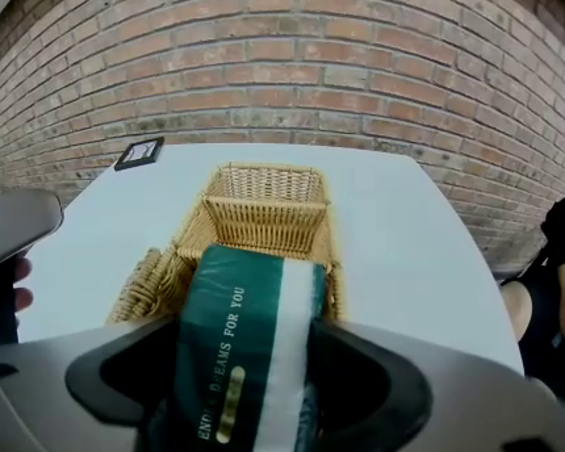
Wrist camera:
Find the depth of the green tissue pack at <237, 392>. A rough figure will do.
about 8 centimeters
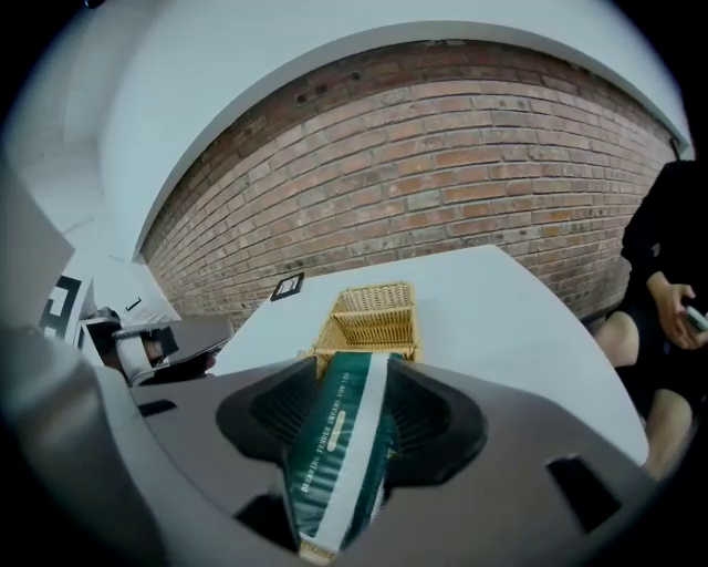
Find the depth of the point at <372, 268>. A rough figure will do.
about 54 centimeters
